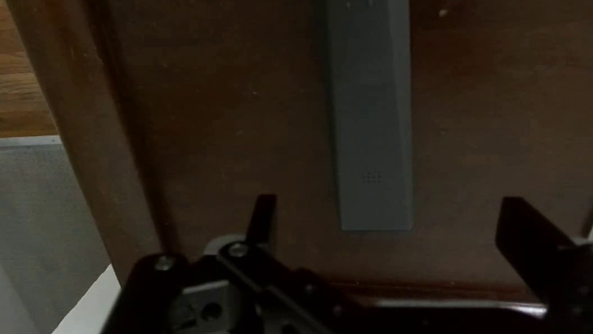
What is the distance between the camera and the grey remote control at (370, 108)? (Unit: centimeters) 20.9 centimeters
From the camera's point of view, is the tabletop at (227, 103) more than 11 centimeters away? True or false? True
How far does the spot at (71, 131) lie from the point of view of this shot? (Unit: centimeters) 25.0 centimeters
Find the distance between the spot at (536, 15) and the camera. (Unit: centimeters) 19.5 centimeters
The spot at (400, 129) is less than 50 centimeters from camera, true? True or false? True
